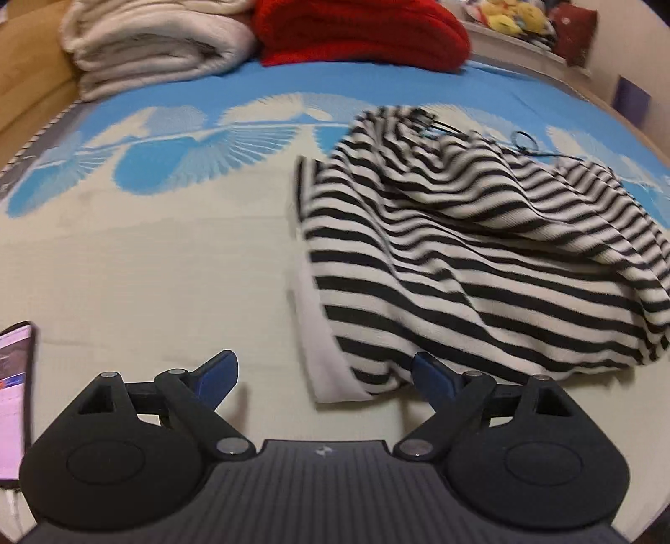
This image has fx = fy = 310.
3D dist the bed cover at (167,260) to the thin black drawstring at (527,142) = 23 inches
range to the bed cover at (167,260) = 10 inches
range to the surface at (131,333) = 8 inches
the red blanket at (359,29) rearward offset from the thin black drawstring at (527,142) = 6 inches
